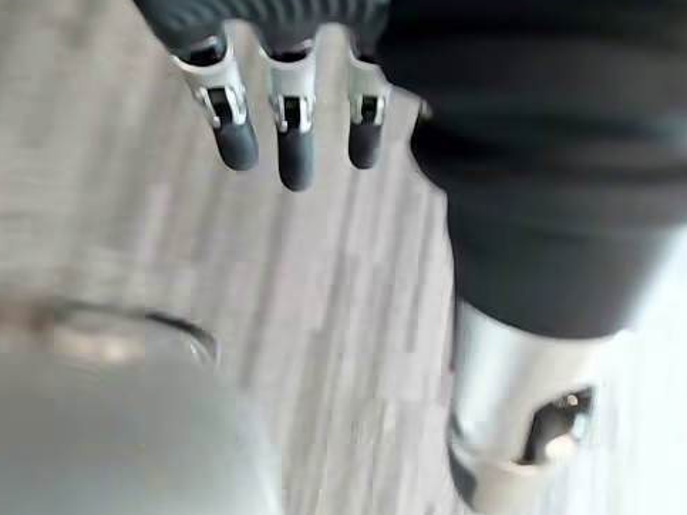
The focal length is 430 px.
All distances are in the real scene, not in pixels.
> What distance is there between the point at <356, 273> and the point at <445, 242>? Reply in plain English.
Estimated: 24.1 cm.
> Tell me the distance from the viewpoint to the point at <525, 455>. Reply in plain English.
That's 7.9 cm.
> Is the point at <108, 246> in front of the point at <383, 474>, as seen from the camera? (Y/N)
Y.
